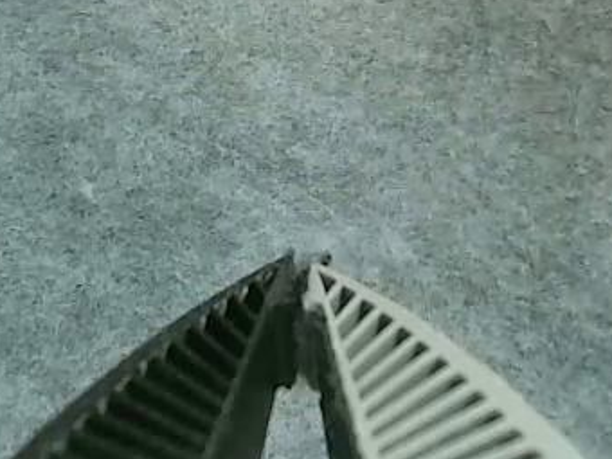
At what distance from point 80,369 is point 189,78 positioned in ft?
0.30

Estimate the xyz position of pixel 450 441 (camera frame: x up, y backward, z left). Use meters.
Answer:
(-0.023, -0.091, -0.016)

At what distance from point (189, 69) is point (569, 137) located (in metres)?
0.12

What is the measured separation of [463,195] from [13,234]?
0.411 ft

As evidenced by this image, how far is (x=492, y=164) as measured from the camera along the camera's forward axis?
23.6 centimetres

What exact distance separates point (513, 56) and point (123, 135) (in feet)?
0.40

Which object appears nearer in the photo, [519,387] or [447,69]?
[519,387]

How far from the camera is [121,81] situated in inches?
9.57

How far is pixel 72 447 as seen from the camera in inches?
3.51

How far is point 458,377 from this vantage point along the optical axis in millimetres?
99

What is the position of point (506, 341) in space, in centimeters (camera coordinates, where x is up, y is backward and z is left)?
(-2.9, -21.6, -5.3)

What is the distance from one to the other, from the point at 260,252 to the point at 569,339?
0.280 feet

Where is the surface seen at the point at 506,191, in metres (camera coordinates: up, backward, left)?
(0.011, -0.232, -0.058)

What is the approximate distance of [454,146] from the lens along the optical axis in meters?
0.24

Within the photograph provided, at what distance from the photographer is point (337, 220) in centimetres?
22.8

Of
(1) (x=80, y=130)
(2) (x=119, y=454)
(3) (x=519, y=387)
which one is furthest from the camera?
(1) (x=80, y=130)

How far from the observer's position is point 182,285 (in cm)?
22.0

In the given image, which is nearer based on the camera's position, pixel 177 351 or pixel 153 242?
pixel 177 351

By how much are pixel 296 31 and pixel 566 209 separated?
9.8 centimetres

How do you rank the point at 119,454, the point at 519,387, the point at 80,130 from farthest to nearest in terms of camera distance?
the point at 80,130 → the point at 519,387 → the point at 119,454

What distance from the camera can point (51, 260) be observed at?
0.728 ft

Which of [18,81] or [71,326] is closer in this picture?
[71,326]

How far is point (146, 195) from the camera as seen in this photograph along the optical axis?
0.23m
